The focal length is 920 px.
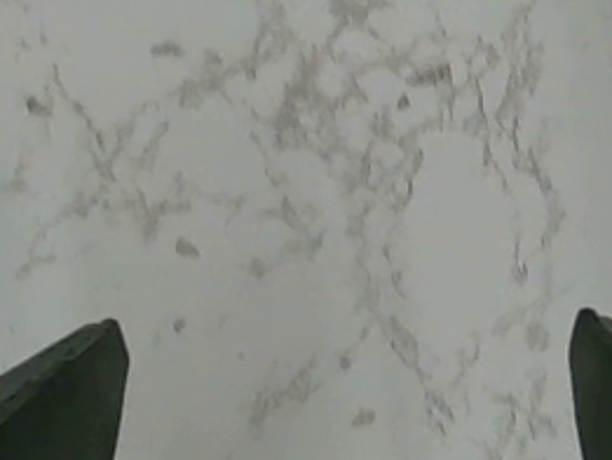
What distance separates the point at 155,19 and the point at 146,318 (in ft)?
0.444

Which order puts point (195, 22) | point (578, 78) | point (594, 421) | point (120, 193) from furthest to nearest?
point (578, 78), point (195, 22), point (120, 193), point (594, 421)

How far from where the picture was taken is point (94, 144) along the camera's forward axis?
39.5 centimetres

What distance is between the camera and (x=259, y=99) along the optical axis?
41.9 cm

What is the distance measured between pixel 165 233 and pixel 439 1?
0.184 m

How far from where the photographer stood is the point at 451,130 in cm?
44.0

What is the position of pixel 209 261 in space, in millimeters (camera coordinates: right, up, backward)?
(-40, -14, -394)

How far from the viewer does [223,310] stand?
0.390 m

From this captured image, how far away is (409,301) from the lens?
41.1 centimetres

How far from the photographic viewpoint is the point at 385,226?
41.8cm

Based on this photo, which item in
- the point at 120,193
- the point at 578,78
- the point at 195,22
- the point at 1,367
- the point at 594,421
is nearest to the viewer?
the point at 594,421

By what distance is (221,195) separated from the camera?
403 mm

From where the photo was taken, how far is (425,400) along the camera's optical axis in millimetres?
401

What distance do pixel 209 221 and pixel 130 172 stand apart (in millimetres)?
40

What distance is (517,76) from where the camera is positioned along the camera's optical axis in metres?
0.459

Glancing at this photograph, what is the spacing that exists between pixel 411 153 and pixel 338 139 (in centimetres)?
3.6

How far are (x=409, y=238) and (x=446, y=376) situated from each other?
0.212 feet

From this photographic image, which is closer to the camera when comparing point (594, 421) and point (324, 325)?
point (594, 421)

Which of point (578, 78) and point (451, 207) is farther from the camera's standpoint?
point (578, 78)

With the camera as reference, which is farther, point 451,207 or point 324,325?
point 451,207

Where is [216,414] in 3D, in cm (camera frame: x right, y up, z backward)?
(-3.6, -7.5, -37.7)

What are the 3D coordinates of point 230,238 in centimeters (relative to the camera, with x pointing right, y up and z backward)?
(-3.2, -0.4, -39.9)

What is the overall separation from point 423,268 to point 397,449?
0.267ft
